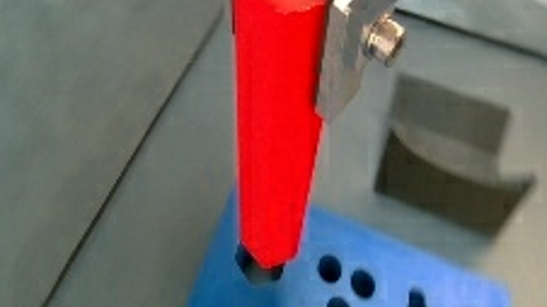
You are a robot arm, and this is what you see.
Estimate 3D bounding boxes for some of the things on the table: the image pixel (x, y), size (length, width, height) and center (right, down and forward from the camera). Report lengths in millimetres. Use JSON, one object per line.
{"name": "gray curved block", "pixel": [441, 148], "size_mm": [117, 105, 66], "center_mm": [175, -16, 384]}

